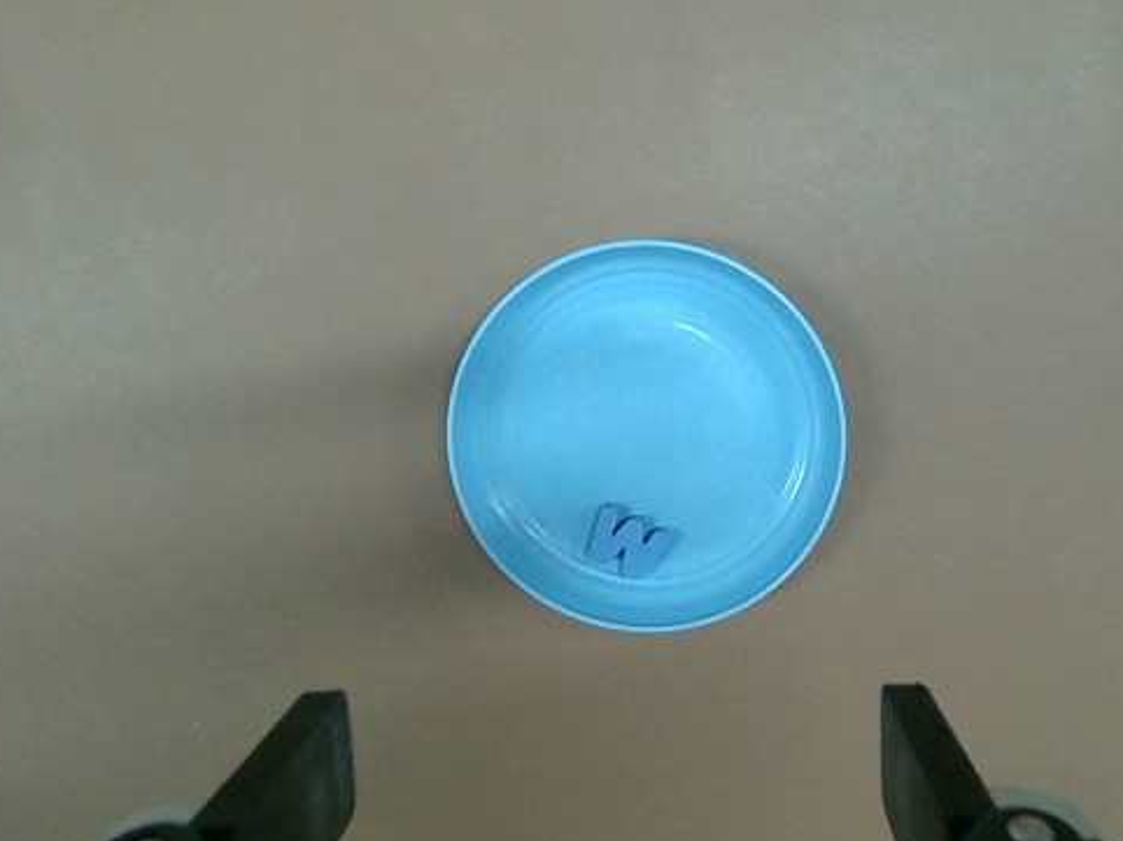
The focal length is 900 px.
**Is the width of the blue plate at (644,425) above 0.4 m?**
No

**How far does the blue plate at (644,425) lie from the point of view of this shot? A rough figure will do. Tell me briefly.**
The blue plate at (644,425) is at a depth of 18 in.

